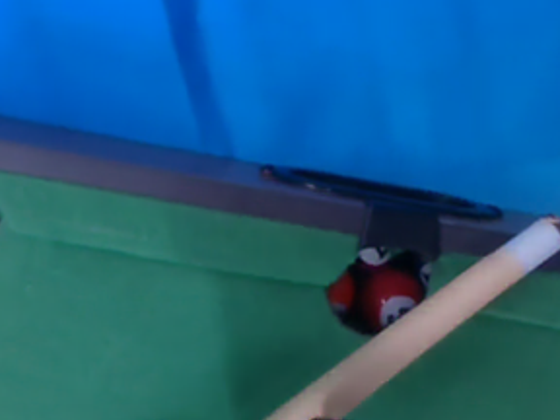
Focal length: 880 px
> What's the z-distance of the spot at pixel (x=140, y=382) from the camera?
Roughly 294 mm from the viewpoint.
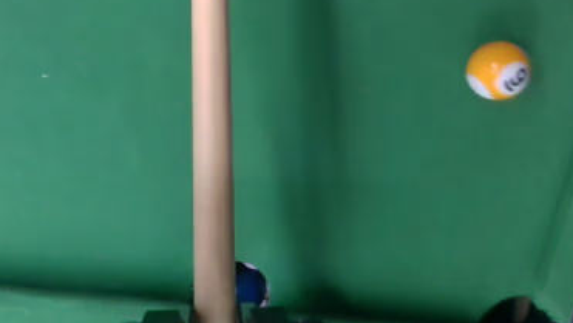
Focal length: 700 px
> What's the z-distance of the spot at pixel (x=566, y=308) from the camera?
Roughly 367 mm from the viewpoint.
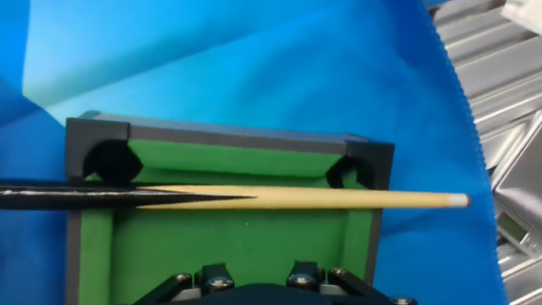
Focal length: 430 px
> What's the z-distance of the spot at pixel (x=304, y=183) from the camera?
Roughly 335 mm from the viewpoint.
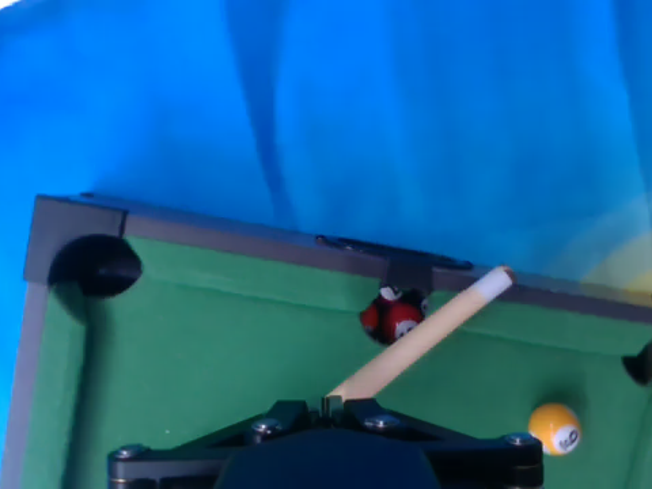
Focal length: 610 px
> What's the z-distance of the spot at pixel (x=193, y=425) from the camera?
Roughly 311 mm from the viewpoint.
